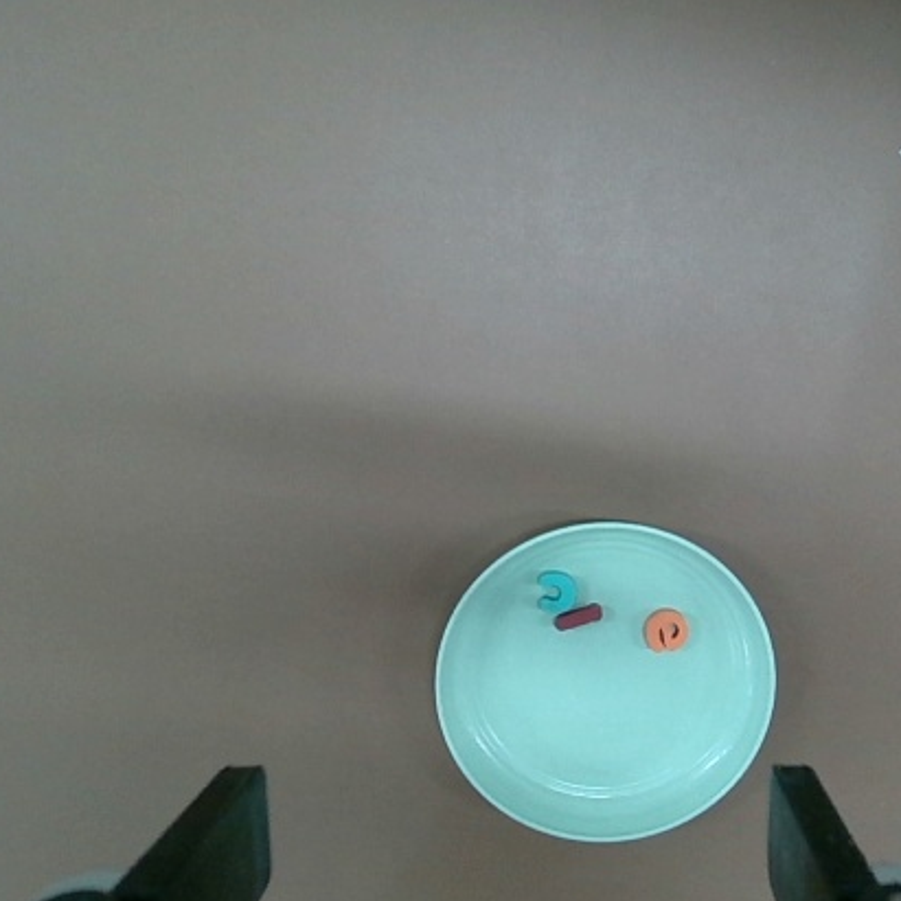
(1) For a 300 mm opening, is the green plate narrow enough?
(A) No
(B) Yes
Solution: B
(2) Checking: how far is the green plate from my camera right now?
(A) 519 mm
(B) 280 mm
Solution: A
